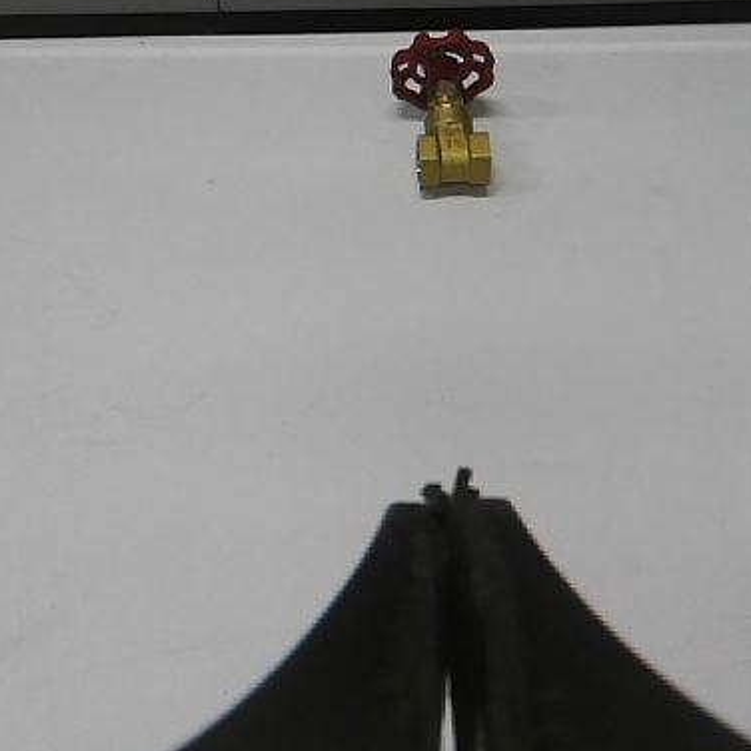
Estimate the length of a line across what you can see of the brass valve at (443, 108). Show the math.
Actual size: about 7.3 cm
Edges: (443, 36), (443, 184)
Apparent size = 184 - 36 = 148 px
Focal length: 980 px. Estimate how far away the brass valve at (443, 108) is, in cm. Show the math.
Distance from the camera = focal length * actual size / apparent size = 980 * 7.3 / 148 = 48.3 cm
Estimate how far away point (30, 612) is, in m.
0.332
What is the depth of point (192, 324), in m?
0.414
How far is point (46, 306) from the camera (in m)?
0.417
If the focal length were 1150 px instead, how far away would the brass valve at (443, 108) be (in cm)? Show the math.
Distance from the camera = focal length * actual size / apparent size = 1150 * 7.3 / 148 = 56.7 cm
